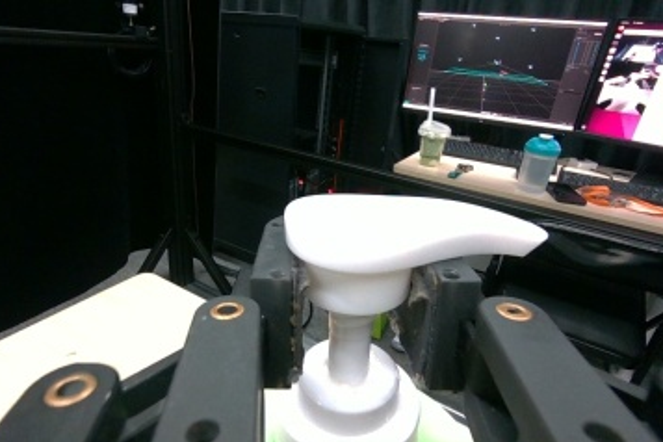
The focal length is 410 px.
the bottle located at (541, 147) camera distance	107.7 cm
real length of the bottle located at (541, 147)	16.1 cm
